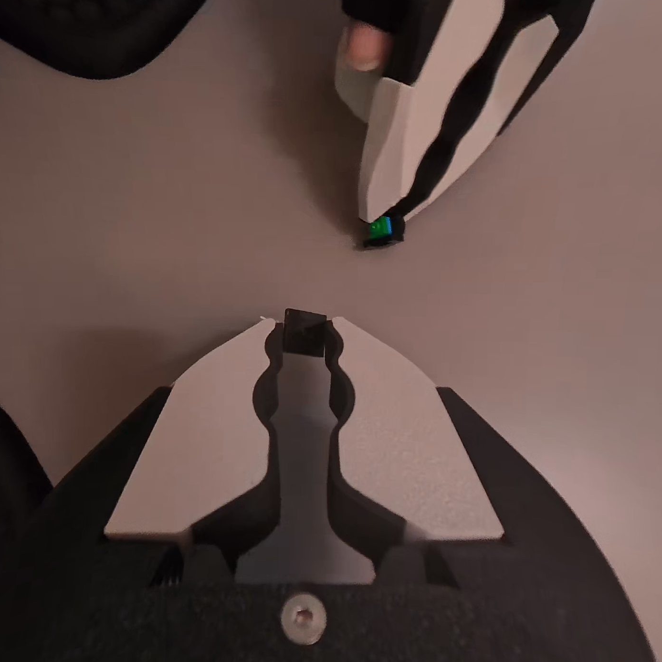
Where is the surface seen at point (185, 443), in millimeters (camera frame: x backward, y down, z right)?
(-77, 24, -31)

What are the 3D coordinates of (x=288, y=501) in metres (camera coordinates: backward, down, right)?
(-0.164, 0.076, -0.020)

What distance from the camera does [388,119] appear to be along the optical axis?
0.14m

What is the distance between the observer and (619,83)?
216 mm

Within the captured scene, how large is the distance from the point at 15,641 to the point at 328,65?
259 mm

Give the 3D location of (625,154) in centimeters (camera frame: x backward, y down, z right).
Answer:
(-20.6, -8.5, 14.3)

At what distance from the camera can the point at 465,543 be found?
0.06m

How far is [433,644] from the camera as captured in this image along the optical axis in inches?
1.83

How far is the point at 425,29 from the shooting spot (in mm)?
125

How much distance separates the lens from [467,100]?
16.5 cm

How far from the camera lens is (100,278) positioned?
18.9 cm

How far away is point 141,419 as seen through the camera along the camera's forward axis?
8.2 centimetres

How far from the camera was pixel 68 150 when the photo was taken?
20.8 cm

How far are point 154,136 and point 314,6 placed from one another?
4.71 inches

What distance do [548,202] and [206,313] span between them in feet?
0.58

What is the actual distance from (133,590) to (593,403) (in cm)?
18.8
